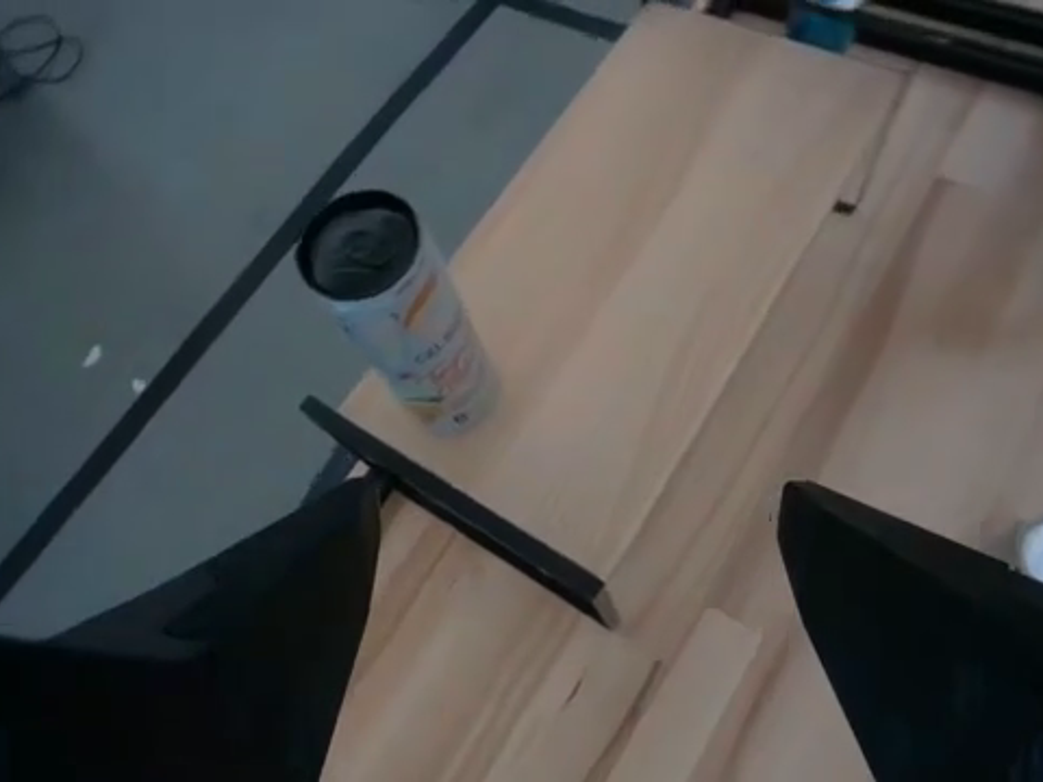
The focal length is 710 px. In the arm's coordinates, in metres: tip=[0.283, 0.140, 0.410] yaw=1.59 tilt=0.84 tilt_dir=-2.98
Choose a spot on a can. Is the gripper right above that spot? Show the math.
Can: at (370, 263)
Where the gripper would land: (647, 710)
Offset right in the picture: about -0.094 m
Offset up in the picture: about 0.147 m
Picture right, in the arm's axes = (cos(yaw), sin(yaw)) = (cos(1.59), sin(1.59)) = (-0.019, 1.000)
Picture up, in the arm's axes = (-sin(yaw), cos(yaw)) = (-1.000, -0.019)
Move = offset right * picture right + offset up * picture up = -0.094 * (-0.019, 1.000) + 0.147 * (-1.000, -0.019) = (-0.145, -0.097) m
New position = tip + move = (0.283, 0.140) + (-0.145, -0.097) = (0.138, 0.043) m
Length of the move = sqrt((-0.145)^2 + (-0.097)^2) = 0.174 m
Lined up (within 0.02 m)? 0.174 >= 0.02, so no
